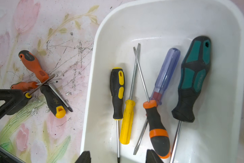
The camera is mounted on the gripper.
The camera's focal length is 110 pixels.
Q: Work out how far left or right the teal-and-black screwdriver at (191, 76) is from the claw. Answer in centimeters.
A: right by 10 cm
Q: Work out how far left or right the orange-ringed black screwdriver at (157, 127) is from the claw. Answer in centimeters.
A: right by 6 cm
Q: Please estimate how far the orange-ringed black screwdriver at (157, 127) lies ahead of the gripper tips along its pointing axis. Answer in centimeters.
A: 6 cm
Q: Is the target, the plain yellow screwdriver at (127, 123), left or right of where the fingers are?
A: right
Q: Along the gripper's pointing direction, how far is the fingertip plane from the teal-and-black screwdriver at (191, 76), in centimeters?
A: 8 cm
